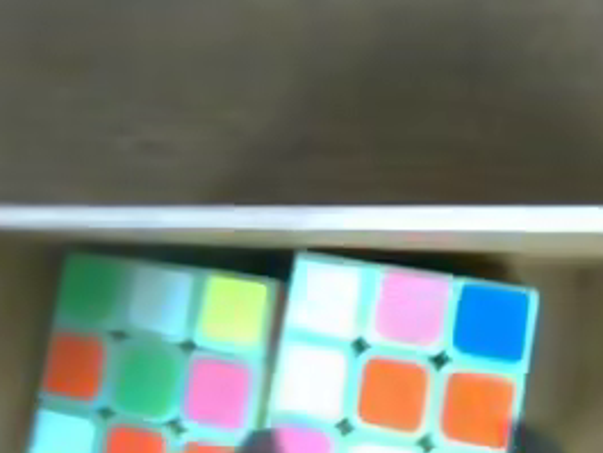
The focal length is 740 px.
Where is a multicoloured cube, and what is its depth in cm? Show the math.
Location: (397, 390)
Opposite edges: (275, 380), (513, 418)
Span in the image = sqrt((513 - 275)^2 + (418 - 380)^2) = 241 px
Actual span: about 5.4 cm
Depth = focal length * actual span / span in the image = 740 * 5.4 / 241 = 16.6 cm
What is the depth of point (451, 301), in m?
0.166
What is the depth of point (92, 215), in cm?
14.0
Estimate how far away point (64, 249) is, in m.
0.186
